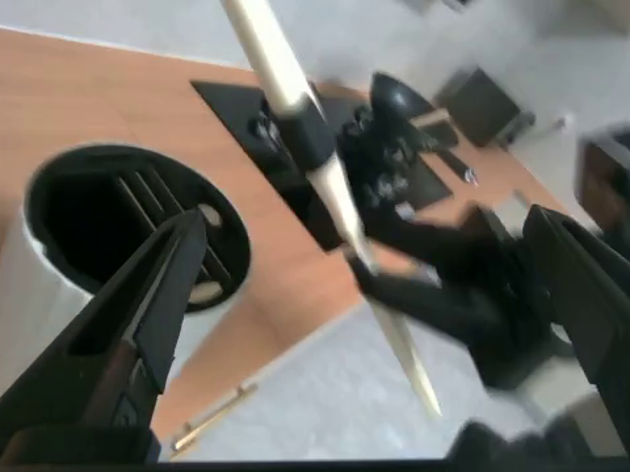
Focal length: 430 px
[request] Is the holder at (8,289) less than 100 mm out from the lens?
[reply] nope
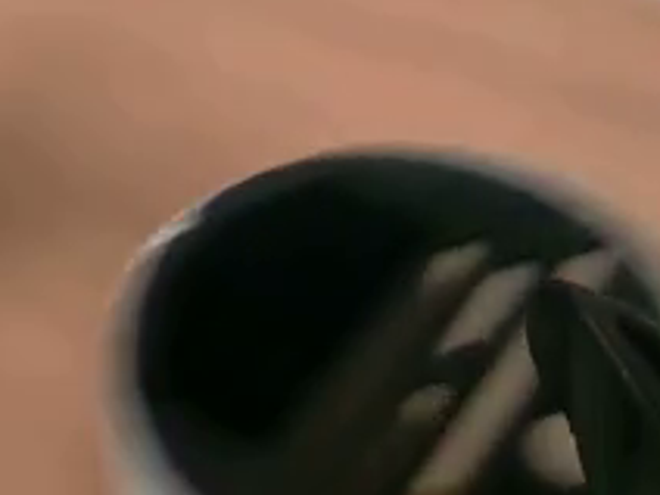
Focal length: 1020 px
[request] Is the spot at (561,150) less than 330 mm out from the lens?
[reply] nope
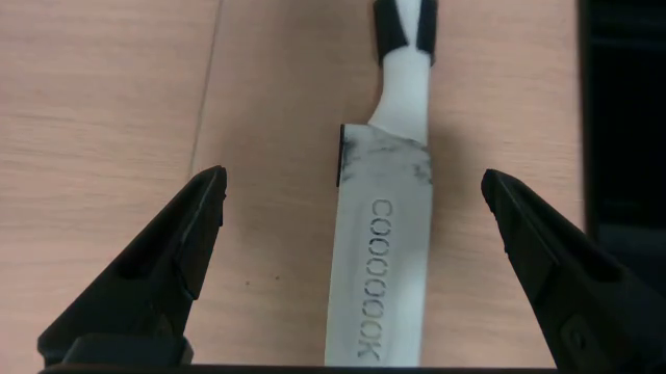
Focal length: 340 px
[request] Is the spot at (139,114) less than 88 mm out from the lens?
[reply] nope
